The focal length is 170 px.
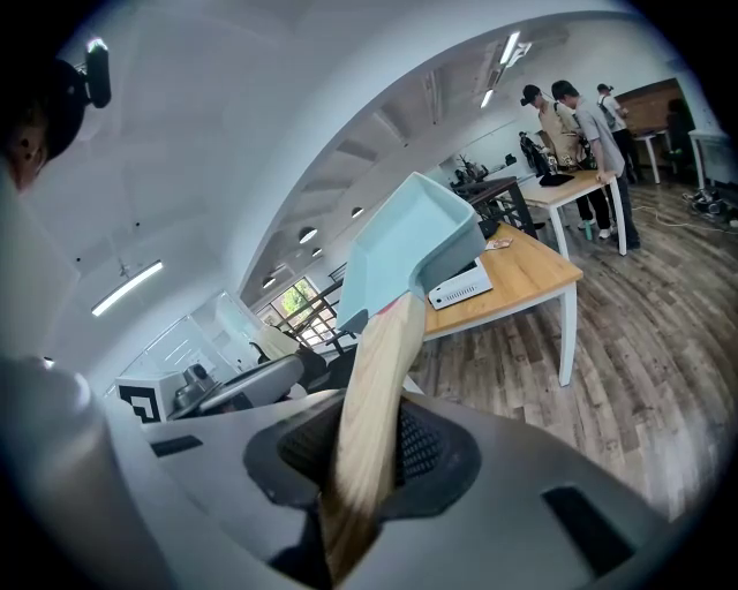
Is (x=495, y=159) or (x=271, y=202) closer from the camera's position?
(x=271, y=202)

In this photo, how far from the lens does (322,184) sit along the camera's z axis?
14.889ft

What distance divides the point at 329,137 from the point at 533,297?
1.87 metres

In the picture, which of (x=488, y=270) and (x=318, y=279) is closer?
(x=488, y=270)

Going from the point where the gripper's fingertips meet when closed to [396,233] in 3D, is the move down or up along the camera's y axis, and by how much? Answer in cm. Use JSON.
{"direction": "up", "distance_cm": 14.6}

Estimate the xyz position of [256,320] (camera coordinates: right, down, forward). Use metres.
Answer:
(-2.467, 0.478, 3.397)

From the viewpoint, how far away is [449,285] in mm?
703

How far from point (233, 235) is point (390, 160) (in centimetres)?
537.3

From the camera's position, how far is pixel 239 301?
327.3 centimetres

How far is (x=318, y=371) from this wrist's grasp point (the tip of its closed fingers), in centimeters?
163.2

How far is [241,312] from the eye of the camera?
10.687 ft

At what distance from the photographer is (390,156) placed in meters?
4.90

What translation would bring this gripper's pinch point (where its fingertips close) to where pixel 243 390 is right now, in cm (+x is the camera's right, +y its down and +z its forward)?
(-10.0, 2.4, 1.2)

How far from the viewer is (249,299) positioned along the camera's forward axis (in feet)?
16.71

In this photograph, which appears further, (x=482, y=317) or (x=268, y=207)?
(x=268, y=207)

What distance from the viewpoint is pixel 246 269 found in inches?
105.82

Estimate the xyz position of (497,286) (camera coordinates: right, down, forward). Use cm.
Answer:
(51.3, -5.1, 61.3)

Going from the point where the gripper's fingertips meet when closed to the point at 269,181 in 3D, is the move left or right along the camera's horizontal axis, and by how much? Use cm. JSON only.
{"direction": "left", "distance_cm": 116.4}

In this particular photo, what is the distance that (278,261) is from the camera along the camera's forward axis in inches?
223.42

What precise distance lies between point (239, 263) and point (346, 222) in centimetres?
463.9

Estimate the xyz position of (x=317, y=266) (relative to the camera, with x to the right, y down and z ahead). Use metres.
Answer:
(-2.158, -1.323, 6.953)

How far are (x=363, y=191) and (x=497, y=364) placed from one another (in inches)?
261.38

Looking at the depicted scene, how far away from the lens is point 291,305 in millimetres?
5830

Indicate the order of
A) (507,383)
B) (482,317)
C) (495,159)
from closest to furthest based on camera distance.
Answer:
1. (482,317)
2. (507,383)
3. (495,159)

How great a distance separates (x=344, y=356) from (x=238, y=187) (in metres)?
2.58

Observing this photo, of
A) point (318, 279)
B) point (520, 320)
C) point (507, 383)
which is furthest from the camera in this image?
point (318, 279)

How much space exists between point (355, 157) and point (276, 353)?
5.53 meters
